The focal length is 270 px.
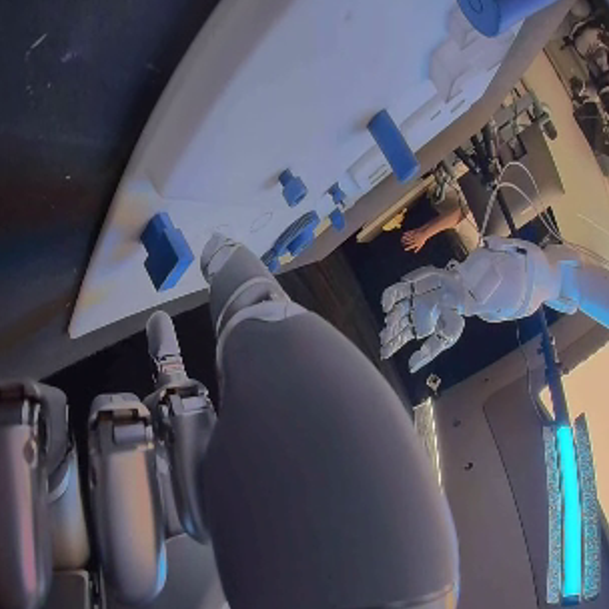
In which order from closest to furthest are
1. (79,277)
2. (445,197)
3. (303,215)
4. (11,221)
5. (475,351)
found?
(11,221) < (79,277) < (303,215) < (445,197) < (475,351)

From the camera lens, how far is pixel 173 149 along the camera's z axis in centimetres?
7.7

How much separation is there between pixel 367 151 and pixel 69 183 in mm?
245

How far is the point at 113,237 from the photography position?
0.10m

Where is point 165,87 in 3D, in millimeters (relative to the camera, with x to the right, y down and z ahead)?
(-40, -59, 72)

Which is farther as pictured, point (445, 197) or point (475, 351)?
point (475, 351)

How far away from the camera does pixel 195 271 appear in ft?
0.66

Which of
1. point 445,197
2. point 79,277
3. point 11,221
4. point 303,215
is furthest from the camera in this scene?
point 445,197

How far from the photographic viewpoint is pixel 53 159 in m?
0.05

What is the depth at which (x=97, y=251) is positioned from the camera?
9.4cm

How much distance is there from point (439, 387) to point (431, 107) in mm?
2670

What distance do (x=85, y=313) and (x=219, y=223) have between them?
0.10 m

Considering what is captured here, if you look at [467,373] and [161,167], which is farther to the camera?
[467,373]

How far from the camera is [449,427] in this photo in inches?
79.72

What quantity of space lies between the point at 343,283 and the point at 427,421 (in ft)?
4.11

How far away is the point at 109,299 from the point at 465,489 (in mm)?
2009

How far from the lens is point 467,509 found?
1.33m

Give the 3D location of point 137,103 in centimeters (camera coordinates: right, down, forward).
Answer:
(-4.8, -5.4, 6.7)

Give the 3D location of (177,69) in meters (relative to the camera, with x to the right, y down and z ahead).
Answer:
(-0.035, -0.062, 0.069)

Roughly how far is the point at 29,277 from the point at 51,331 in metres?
0.06

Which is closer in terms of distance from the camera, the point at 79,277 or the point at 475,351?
the point at 79,277

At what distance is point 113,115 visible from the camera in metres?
0.06

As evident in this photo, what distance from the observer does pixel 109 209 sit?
88 millimetres
